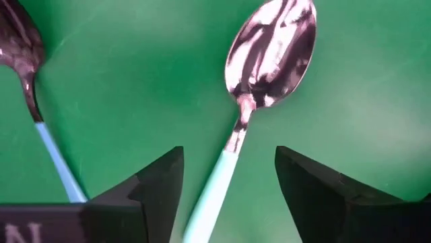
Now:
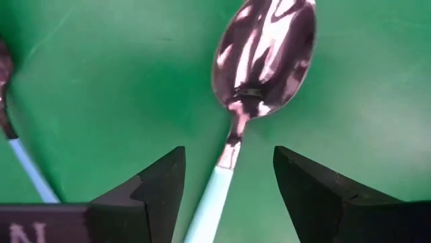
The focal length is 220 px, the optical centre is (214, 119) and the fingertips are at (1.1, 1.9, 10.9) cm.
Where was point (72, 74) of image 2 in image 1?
[95, 65]
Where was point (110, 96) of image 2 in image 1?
[128, 86]
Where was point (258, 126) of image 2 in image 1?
[262, 116]
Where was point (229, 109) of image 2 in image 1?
[237, 99]
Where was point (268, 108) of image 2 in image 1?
[272, 99]
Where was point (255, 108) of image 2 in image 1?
[260, 99]
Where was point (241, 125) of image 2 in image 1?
[247, 114]
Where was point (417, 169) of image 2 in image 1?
[403, 163]
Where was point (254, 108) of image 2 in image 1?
[259, 99]
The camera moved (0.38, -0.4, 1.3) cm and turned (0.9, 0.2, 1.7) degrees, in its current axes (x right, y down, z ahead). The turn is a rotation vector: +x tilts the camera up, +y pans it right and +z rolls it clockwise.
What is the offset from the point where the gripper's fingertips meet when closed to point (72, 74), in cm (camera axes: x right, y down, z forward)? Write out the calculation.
Same point in image 1: (95, 65)
Lens distortion: small
Corrected for the turn = (95, 65) rotated by (-0.9, -0.2, -1.7) degrees = (93, 72)
Shift in x = 93 - 72 = 21 px
Pixels from centre = 93 - 214 = -121 px
Depth = (focal length * move right - pixels from centre * move ahead) / shift = (220 * 0.38 - (-121) * 1.3) / 21 = (83.6 - (-157.3)) / 21 = 240.9 / 21 = 11.5 cm
Right of the camera = (x - centre x) * depth / focal length = (72 - 214) * 11.5 / 220 = -7.4 cm
Down from the camera = (y - centre y) * depth / focal length = (74 - 119) * 11.5 / 220 = -2.4 cm
From the fingertips = (right, down, depth) - fingertips = (-7.4, -2.4, 11.5) - (1.1, 1.9, 10.9) = (-8.5, -4.3, 0.6) cm
Between the fingers? no
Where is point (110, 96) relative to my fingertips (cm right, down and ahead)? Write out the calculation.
Same point in image 1: (128, 86)
Lens distortion: small, but the shift is too small to rely on once the turn is undone
Estimated depth ~ 11.2 cm
Right of the camera = (x - centre x) * depth / focal length = (110 - 214) * 11.2 / 220 = -5.3 cm
Down from the camera = (y - centre y) * depth / focal length = (96 - 119) * 11.2 / 220 = -1.2 cm
From the fingertips = (right, down, depth) - fingertips = (-5.3, -1.2, 11.2) - (1.1, 1.9, 10.9) = (-6.4, -3.1, 0.3) cm
Between the fingers? no
